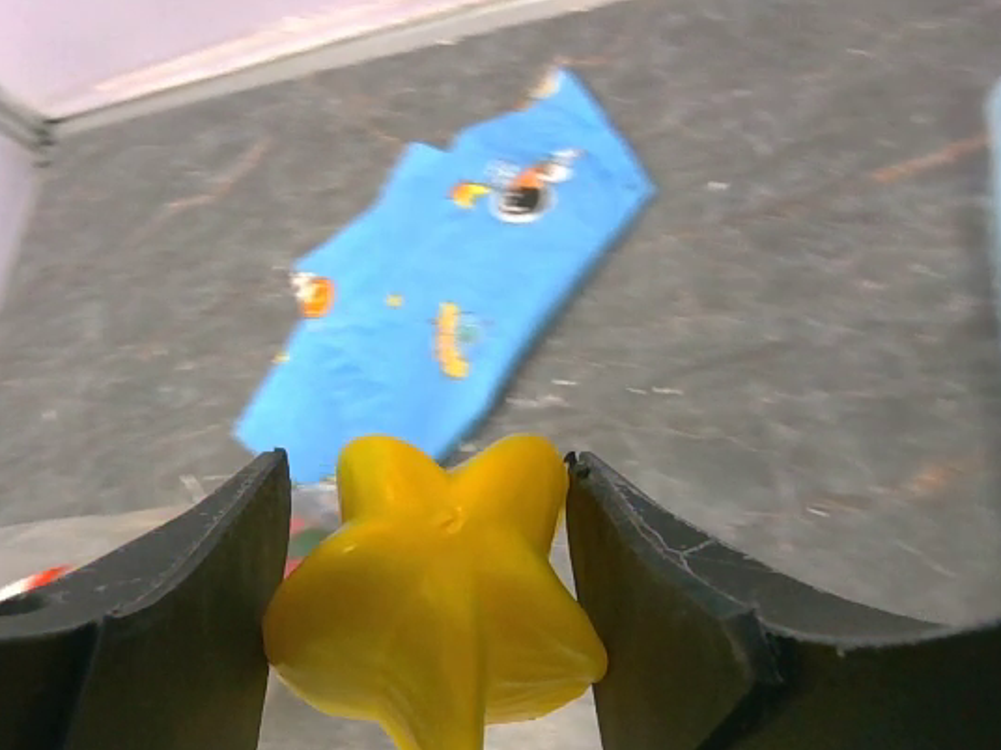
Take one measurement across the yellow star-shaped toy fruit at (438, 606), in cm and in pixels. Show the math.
Actual span: about 5.5 cm
Edges: (351, 718), (558, 455)
Span in pixels = sqrt((558 - 351)^2 + (718 - 455)^2) = 335 px
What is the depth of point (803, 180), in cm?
41.5
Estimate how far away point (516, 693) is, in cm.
10.9
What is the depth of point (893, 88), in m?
0.407
